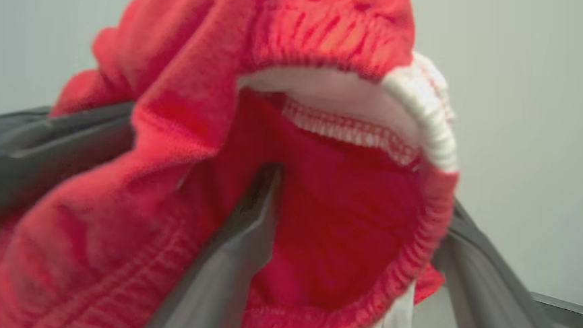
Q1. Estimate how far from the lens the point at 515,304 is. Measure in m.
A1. About 0.061 meters

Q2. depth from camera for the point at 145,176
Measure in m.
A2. About 0.073 meters

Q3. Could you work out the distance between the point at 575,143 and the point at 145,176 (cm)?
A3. About 64.1 centimeters

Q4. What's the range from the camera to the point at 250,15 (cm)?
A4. About 6.9 centimeters

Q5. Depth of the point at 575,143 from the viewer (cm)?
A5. About 48.0 centimeters

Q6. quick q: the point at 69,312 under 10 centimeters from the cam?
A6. Yes

